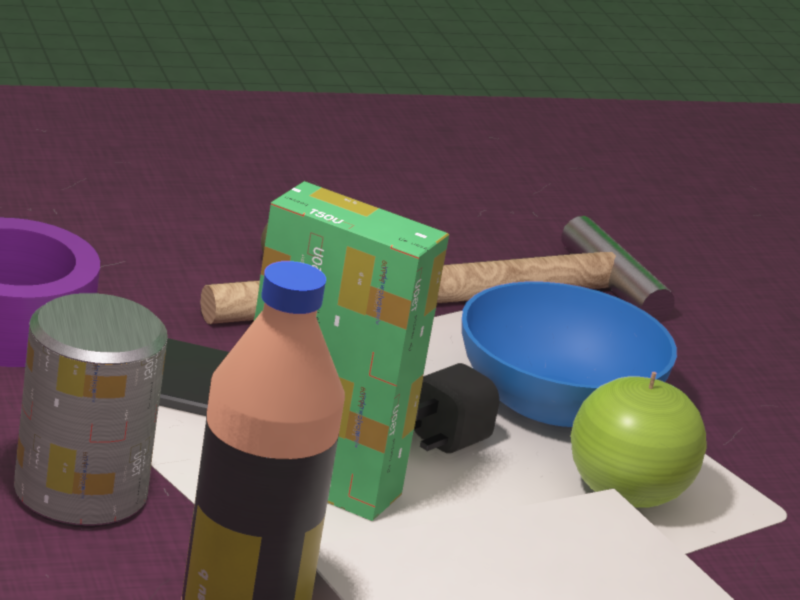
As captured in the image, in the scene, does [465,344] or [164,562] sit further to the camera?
[465,344]

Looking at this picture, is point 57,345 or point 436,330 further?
point 436,330

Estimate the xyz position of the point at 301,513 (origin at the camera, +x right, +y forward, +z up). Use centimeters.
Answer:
(-4.9, 124.0, -10.6)

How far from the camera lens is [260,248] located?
1698 mm

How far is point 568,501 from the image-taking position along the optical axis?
4.624 feet

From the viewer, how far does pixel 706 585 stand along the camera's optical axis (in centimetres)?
135.4

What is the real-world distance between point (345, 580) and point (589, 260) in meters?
0.464

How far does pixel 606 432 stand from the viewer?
1434 millimetres

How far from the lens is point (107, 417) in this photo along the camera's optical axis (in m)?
1.328

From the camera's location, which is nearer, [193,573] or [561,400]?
[193,573]

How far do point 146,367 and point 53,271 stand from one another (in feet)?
0.851

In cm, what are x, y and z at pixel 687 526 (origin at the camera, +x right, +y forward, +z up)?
(16.8, 146.0, -13.3)

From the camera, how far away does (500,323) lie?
5.228 ft

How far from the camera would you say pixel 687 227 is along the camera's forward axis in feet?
6.028

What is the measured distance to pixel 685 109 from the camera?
6.707ft

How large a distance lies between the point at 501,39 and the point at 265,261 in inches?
111.38

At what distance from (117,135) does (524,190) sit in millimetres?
303
